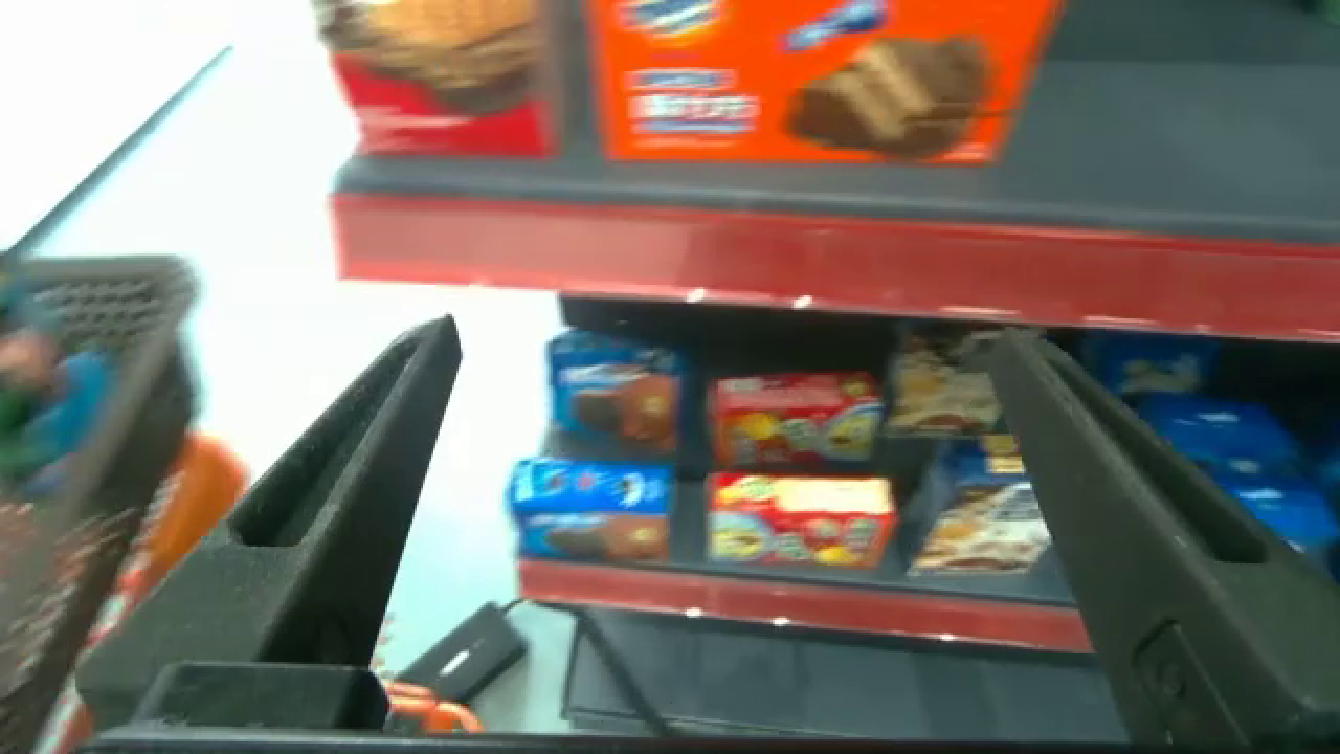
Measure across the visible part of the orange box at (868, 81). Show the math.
Real size ≈ 15.2 cm
Edges: (599, 81), (1029, 81)
Size in the image = 1029 − 599 = 430 px
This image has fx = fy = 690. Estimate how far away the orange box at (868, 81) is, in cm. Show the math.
Distance from the camera = focal length × real size ÷ size in the image = 690 × 15.2 ÷ 430 = 24.4 cm
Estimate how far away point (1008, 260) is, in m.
0.25
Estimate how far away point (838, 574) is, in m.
0.52
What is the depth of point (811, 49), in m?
0.24
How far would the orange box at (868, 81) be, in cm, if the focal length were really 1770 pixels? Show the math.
Distance from the camera = focal length × real size ÷ size in the image = 1770 × 15.2 ÷ 430 = 62.6 cm
